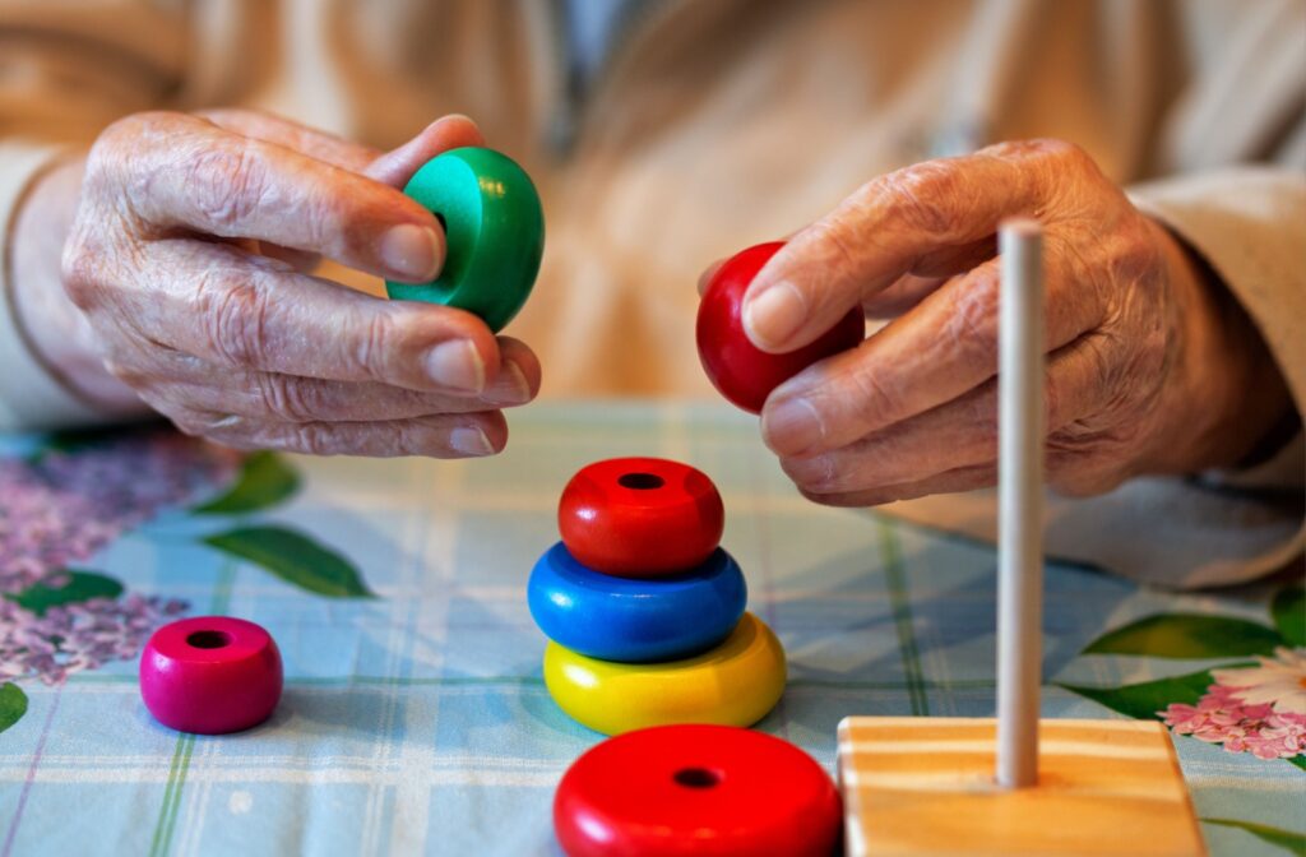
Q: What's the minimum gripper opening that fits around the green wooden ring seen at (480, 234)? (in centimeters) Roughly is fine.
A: 5
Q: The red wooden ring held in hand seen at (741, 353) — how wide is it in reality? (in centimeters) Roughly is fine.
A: 5
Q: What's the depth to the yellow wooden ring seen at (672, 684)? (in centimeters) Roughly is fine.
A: 61
